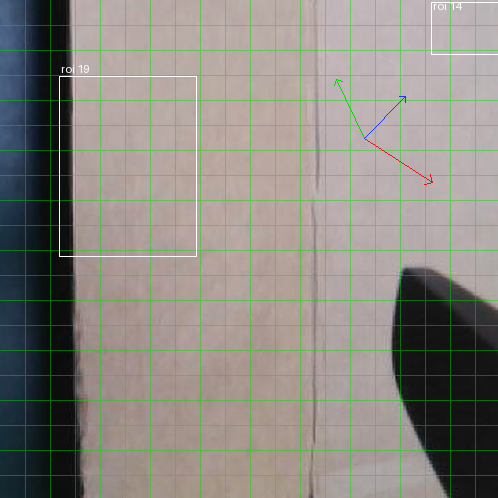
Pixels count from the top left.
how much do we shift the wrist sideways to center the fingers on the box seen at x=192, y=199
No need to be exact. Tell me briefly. Looks like 1 cm right.
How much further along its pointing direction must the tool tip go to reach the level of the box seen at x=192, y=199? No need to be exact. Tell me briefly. Approx. 10 cm.
